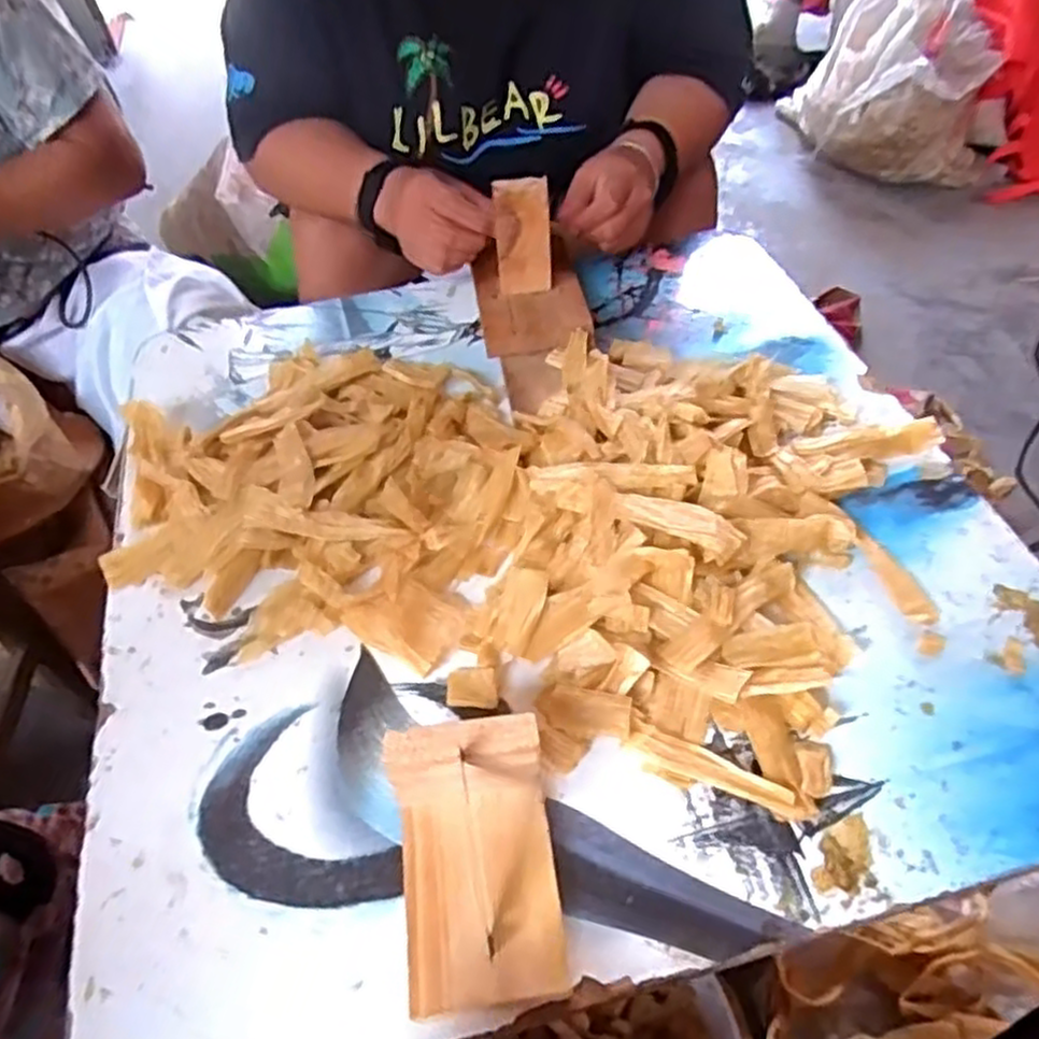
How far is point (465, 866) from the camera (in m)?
0.34
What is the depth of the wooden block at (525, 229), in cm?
63.5
